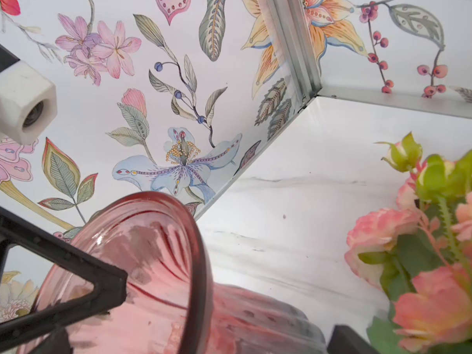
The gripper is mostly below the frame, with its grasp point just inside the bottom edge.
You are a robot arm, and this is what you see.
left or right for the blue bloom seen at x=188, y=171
left
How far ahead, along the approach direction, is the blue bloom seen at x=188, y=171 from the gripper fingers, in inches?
about 15.0 in
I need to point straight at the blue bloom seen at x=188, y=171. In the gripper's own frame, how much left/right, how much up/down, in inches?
0.9 in left and 3.2 in down
